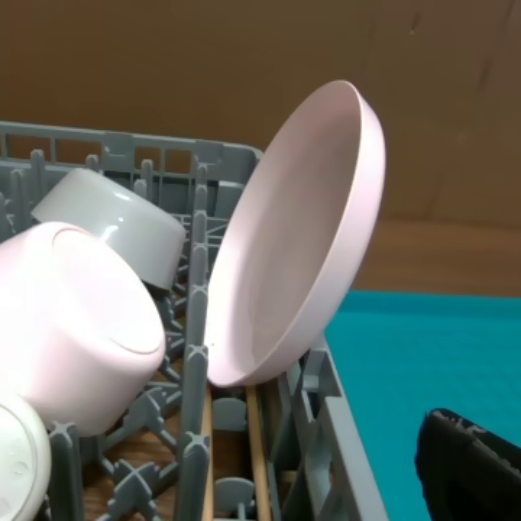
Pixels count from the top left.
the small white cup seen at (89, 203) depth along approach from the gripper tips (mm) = 221
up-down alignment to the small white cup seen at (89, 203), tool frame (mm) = 29 down
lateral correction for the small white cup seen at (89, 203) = left
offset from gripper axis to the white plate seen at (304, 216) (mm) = 71 right; 35 down
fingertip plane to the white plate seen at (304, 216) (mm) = 215
